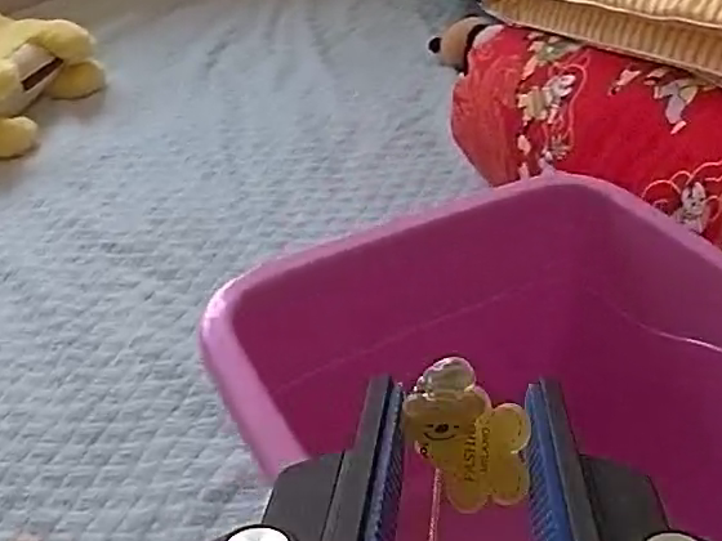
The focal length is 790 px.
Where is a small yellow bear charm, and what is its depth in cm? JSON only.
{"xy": [475, 442], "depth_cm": 11.6}
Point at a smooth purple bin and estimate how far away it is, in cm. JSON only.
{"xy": [567, 278], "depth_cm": 47.7}
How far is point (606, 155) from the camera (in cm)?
56.5
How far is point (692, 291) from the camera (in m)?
0.416
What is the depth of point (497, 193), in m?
0.439
